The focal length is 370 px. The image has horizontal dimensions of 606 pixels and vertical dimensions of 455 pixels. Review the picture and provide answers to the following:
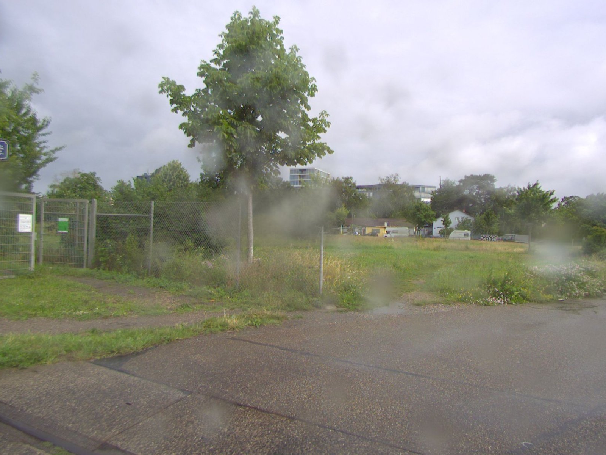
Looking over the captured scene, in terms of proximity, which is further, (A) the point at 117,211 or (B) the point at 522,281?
(A) the point at 117,211

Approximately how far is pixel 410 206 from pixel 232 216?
6405 cm

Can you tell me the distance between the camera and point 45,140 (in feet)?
75.0

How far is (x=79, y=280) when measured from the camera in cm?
902

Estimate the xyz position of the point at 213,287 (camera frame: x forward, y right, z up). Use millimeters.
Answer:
(8137, -1983, -1280)

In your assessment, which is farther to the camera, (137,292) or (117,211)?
(117,211)

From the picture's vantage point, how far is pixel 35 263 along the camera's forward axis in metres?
11.2

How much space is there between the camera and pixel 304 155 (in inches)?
408

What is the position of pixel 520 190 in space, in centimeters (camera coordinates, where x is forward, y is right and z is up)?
(2872, 1639, 264)

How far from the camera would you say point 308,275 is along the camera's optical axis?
7824mm

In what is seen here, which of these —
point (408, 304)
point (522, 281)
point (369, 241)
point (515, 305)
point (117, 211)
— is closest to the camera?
point (408, 304)

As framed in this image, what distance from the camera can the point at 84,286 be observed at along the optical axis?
27.1 ft

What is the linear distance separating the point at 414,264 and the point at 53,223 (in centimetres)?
1364

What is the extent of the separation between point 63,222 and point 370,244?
1969 centimetres

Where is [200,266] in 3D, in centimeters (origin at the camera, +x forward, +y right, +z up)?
(923, -258, -93)

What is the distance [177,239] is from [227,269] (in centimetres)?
264

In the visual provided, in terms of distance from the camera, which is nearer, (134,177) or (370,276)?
(370,276)

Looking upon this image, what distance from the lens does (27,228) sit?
925 centimetres

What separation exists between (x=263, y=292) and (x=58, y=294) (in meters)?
4.00

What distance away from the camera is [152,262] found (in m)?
9.79

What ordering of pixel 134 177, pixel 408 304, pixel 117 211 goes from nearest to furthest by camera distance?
pixel 408 304 < pixel 117 211 < pixel 134 177

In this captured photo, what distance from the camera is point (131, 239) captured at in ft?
32.3

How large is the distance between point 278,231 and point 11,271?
6925 mm
